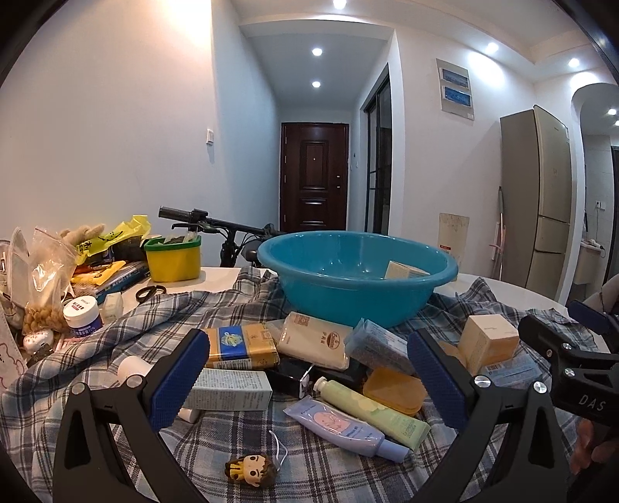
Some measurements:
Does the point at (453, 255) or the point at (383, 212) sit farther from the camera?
point at (383, 212)
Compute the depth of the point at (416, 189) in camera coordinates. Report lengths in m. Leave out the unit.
1.510
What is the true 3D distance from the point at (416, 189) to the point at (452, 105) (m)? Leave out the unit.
0.795
